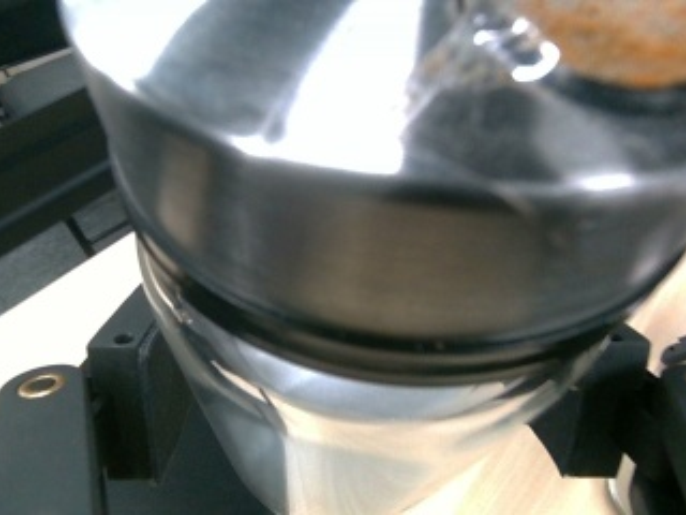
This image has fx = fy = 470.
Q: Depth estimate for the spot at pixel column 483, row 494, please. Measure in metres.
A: 0.323
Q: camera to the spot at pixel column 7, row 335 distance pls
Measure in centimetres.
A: 36.8
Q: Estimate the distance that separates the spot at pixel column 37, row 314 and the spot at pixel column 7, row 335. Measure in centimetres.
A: 2.8
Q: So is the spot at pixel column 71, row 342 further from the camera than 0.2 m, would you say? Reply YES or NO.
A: YES
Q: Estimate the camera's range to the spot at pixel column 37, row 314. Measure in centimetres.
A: 38.3
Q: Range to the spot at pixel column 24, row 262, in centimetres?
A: 115.4
